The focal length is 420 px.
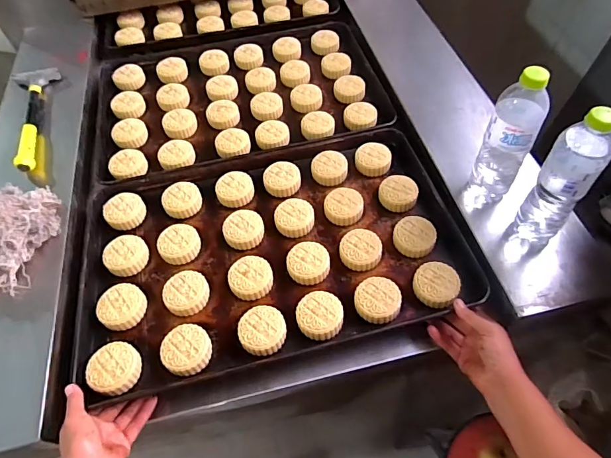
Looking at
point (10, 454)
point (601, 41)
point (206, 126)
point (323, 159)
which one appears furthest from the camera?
point (601, 41)

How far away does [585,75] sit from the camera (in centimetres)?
123.4

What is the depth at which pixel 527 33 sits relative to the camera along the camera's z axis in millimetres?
1477

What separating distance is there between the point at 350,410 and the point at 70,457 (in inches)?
39.58

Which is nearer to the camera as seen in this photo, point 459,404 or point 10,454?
point 10,454

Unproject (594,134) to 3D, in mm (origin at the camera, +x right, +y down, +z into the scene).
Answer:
(336, -110, 473)

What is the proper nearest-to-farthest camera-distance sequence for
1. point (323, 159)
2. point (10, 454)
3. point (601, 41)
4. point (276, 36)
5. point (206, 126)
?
point (10, 454) → point (323, 159) → point (206, 126) → point (276, 36) → point (601, 41)

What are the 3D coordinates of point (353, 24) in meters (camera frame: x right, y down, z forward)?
(0.121, -0.518, 1.051)

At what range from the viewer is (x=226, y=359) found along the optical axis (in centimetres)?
59.8

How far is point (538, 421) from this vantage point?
1.477ft

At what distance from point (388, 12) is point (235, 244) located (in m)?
0.750

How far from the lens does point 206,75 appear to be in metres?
0.973

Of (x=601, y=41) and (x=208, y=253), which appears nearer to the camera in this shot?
(x=208, y=253)

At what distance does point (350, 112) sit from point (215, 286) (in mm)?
445

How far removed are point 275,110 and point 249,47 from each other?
0.232 metres

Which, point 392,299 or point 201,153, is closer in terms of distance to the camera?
point 392,299

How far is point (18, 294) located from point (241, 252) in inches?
13.35

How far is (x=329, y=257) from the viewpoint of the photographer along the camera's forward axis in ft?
2.183

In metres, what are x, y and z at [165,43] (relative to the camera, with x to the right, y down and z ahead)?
(-0.350, -0.465, 1.054)

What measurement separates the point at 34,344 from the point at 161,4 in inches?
35.73

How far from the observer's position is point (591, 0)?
121.3 cm

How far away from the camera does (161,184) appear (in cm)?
78.5

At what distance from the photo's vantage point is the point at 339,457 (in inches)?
51.60
